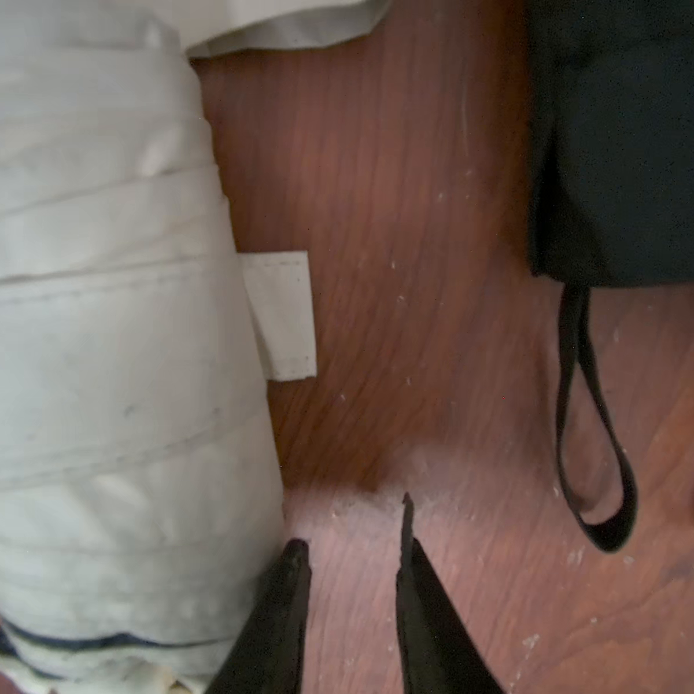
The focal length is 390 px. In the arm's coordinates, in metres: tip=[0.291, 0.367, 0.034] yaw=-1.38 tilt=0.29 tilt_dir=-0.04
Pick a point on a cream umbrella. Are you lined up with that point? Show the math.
Cream umbrella: at (60, 360)
Spot straight below the gripper: (359, 507)
Offset right in the picture ≈ -0.052 m
Offset up in the picture ≈ 0.053 m
Picture right, in the arm's axes = (cos(yaw), sin(yaw)) = (cos(-1.38), sin(-1.38)) = (0.190, -0.982)
Picture up, in the arm's axes = (-sin(yaw), cos(yaw)) = (0.982, 0.190)
Move = offset right * picture right + offset up * picture up = -0.052 * (0.190, -0.982) + 0.053 * (0.982, 0.190) = (0.042, 0.061) m
New position = tip + move = (0.291, 0.367) + (0.042, 0.061) = (0.333, 0.428) m
Distance to move = sqrt(0.042^2 + 0.061^2) = 0.074 m
Lined up (within 0.02 m)? 0.074 >= 0.02, so no
